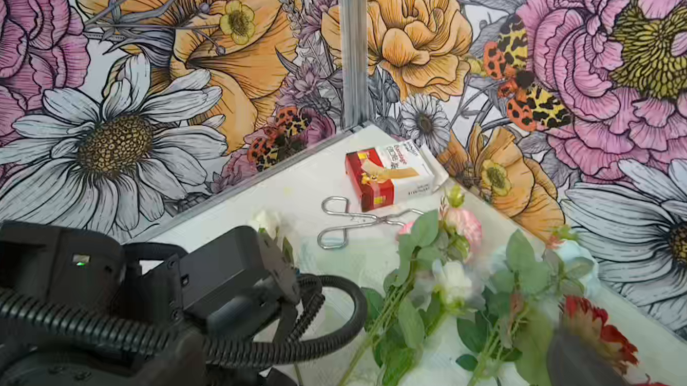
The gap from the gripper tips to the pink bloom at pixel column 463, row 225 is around 40.7 centimeters.
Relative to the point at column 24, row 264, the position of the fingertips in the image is lower.
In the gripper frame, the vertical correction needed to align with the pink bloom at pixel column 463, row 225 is 21.6 centimeters down.
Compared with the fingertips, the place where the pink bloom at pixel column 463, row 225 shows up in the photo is higher.
